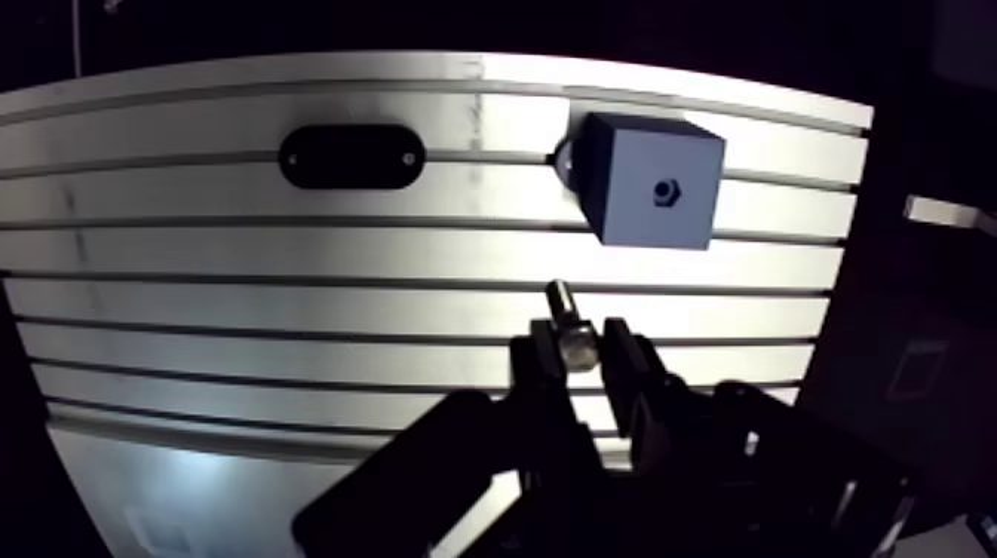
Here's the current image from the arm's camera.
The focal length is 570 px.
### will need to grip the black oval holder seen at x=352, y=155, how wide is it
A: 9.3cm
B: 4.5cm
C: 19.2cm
B: 4.5cm

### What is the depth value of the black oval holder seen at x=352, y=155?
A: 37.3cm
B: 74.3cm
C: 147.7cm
A: 37.3cm

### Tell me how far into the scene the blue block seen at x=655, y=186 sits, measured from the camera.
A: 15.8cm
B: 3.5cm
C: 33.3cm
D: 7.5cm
C: 33.3cm

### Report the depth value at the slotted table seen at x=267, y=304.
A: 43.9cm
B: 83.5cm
A: 43.9cm

